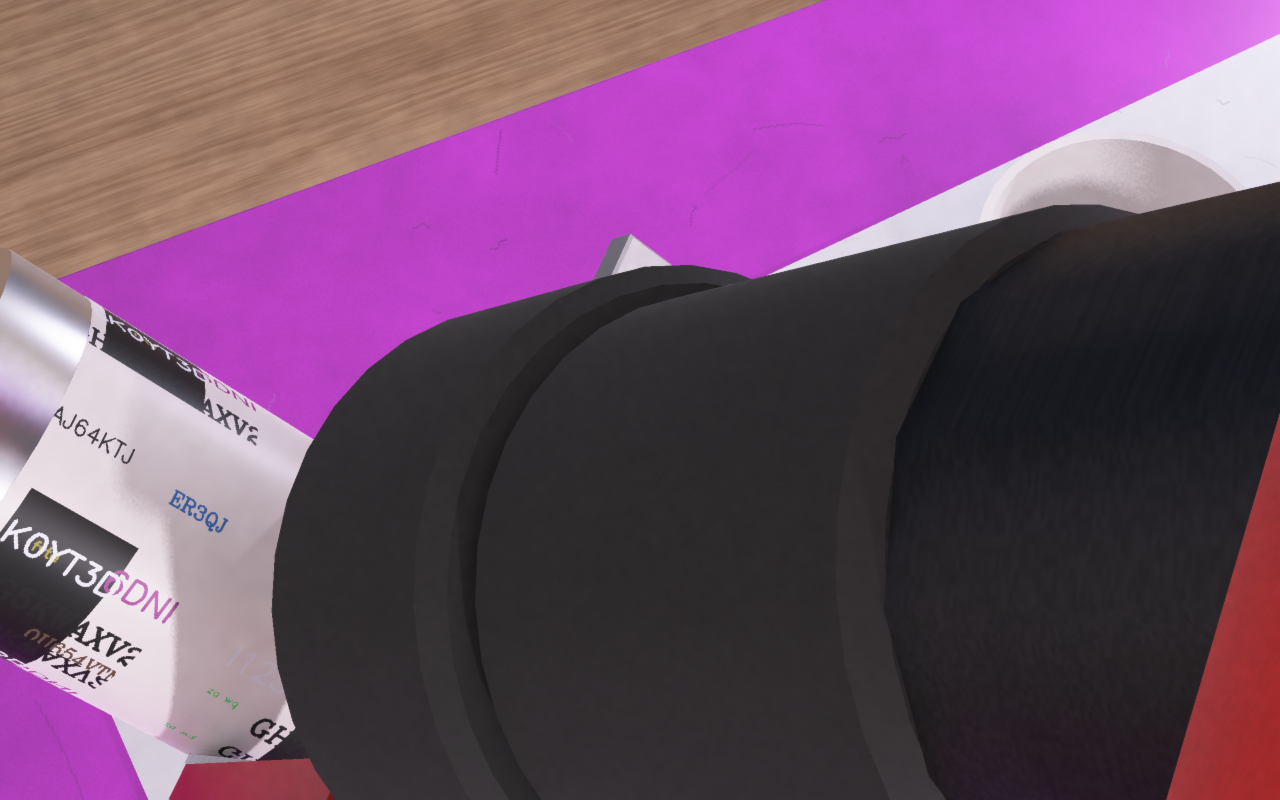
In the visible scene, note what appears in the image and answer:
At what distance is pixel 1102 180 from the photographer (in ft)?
2.022

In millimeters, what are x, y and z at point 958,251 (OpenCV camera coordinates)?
(30, -14, 186)

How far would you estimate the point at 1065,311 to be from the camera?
16.8 centimetres

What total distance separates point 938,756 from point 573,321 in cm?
8.6

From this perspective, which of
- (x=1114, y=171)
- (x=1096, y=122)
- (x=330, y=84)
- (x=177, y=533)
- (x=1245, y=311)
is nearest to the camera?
(x=1245, y=311)

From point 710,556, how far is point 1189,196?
1.500 ft

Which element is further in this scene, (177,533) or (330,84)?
(330,84)

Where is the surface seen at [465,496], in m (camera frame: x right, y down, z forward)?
(-0.020, 0.011, 0.228)

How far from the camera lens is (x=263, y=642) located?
0.323m

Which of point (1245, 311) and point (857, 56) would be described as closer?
point (1245, 311)

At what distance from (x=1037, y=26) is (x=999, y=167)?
0.067 m

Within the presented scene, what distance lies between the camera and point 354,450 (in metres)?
0.249

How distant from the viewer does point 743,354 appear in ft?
0.650

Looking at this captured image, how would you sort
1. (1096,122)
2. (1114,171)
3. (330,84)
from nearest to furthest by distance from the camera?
(1114,171), (1096,122), (330,84)

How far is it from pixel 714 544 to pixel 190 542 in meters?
0.150

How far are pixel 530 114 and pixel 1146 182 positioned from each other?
223 millimetres

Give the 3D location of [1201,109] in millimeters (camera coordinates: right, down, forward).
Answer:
(202, -104, 712)

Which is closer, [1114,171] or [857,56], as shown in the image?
[1114,171]

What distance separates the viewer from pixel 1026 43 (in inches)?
28.64

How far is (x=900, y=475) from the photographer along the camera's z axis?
17.3 centimetres

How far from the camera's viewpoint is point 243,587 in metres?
0.320

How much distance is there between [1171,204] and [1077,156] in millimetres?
35

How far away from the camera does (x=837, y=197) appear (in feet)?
2.281
